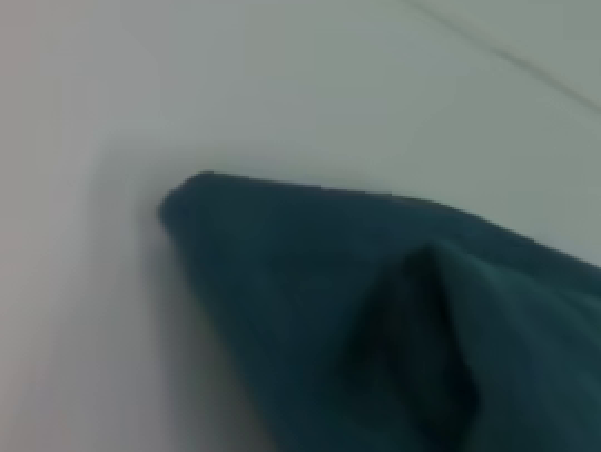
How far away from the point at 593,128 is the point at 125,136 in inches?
5.63

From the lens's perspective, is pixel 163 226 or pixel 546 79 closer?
pixel 163 226

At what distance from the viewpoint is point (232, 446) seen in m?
0.240

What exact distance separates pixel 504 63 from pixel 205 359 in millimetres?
137

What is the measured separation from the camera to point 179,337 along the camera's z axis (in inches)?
9.69

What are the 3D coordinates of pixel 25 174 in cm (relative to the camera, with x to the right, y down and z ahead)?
(-4.8, -0.9, 24.6)

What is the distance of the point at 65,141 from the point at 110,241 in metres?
0.021

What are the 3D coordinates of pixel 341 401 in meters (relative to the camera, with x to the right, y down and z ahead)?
(0.008, 0.033, 0.252)

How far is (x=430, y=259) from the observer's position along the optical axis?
10.91 inches

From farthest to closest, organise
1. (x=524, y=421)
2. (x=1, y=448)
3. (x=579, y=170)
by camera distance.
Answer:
(x=579, y=170) > (x=524, y=421) > (x=1, y=448)

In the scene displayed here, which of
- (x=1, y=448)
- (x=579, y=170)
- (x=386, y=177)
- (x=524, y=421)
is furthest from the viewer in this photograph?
(x=579, y=170)

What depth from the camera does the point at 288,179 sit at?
0.281 meters

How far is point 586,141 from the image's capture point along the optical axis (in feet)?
1.141

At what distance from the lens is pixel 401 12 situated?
0.332m

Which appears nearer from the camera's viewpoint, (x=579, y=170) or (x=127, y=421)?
(x=127, y=421)

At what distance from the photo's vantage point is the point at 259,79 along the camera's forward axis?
29.2 cm

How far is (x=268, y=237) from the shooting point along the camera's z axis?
0.860 feet

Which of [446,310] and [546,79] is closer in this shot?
[446,310]

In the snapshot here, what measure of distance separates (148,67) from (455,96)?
84 millimetres

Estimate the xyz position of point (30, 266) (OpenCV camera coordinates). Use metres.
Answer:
(-0.045, 0.007, 0.237)

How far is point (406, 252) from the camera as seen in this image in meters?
0.280

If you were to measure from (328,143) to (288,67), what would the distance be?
0.020 metres
